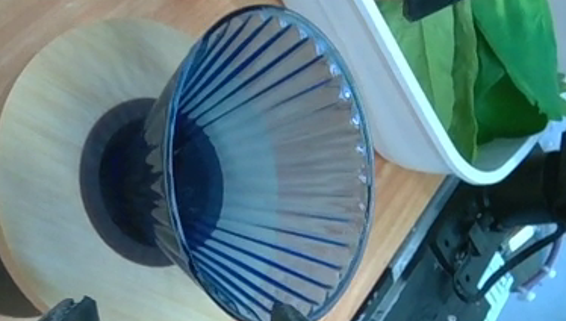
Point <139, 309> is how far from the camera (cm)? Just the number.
21.9
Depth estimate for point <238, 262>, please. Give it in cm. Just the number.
22.8
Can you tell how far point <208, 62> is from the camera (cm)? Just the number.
19.0
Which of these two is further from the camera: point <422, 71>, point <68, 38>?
point <422, 71>
